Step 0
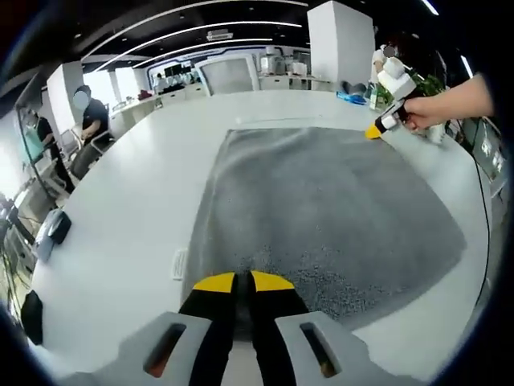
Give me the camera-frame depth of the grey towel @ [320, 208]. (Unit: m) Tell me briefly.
0.160 m from the camera.
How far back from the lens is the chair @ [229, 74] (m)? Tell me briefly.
Close to 0.932 m.
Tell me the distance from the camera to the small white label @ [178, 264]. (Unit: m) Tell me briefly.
Roughly 0.135 m from the viewpoint.
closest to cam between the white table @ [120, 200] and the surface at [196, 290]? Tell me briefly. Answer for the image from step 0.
It looks like the surface at [196, 290] is nearer.
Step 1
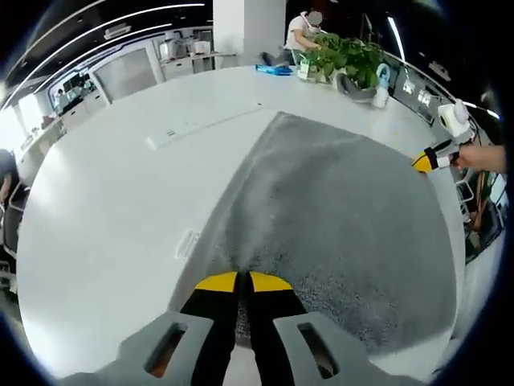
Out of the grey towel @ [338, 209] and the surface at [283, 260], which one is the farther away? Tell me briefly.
It's the grey towel @ [338, 209].
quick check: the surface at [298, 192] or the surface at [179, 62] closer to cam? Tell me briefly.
I'd say the surface at [298, 192].
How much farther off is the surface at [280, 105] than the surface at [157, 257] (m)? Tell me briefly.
Looks like 0.212 m.
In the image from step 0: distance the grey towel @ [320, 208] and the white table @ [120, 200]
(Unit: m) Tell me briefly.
About 0.274 m.
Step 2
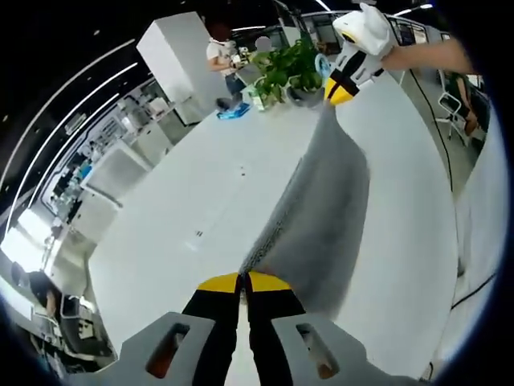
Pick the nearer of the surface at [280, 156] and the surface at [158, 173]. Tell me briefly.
The surface at [280, 156].
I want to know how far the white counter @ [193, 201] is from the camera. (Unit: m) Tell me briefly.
The depth is 0.482 m.
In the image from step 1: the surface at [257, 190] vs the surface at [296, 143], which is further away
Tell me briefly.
It's the surface at [296, 143].
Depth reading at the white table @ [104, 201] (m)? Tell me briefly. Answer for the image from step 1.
About 0.164 m.
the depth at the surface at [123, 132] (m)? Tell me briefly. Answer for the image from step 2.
Approximately 4.488 m.
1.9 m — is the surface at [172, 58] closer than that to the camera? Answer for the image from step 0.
No
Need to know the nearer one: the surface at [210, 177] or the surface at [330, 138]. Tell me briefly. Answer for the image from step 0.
The surface at [210, 177] is nearer the lens.
